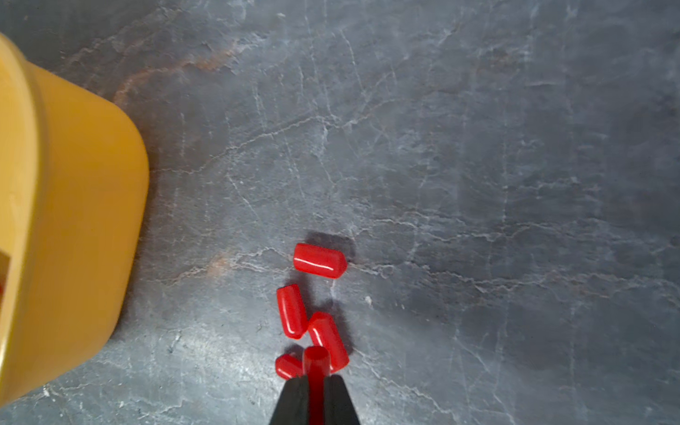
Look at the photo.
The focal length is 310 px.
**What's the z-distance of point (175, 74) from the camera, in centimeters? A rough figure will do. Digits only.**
17

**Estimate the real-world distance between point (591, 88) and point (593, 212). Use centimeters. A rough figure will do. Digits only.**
4

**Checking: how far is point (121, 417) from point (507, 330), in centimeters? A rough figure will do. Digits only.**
21

